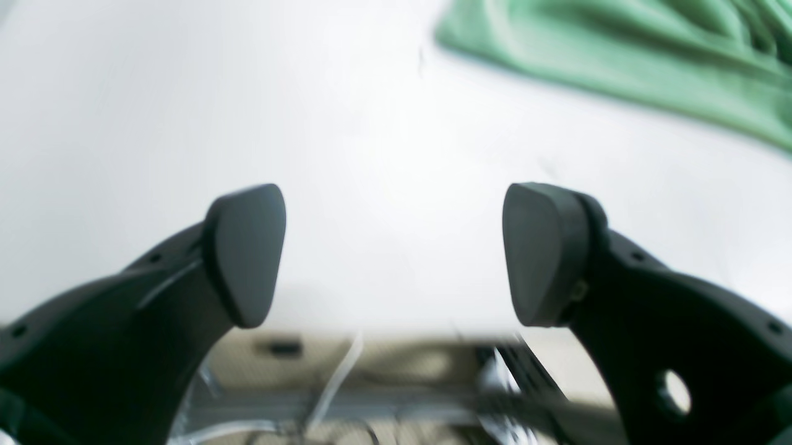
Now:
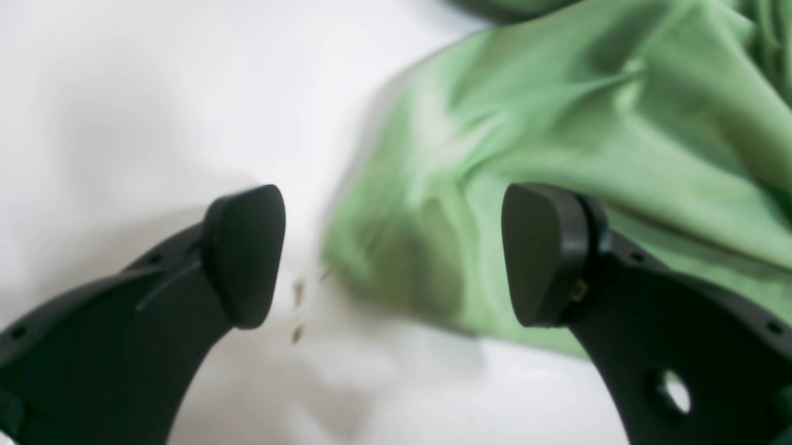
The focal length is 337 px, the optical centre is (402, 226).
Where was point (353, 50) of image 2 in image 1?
out of view
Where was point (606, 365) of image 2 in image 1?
on the gripper
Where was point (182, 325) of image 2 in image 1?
on the gripper
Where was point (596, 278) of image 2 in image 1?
on the gripper
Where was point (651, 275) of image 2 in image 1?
on the gripper
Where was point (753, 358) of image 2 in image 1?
on the gripper
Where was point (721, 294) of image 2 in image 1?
on the gripper
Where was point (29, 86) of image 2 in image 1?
out of view
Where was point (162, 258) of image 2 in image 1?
on the gripper
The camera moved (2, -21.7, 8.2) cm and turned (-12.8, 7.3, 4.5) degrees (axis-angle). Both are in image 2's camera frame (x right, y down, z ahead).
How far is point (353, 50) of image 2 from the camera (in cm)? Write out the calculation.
Same point in image 1: out of view, so can't triangulate
Depth ≈ 15.5 cm
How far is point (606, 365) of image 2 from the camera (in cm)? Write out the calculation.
Same point in image 1: it moves with the camera, so can't triangulate
Depth ≈ 7.2 cm
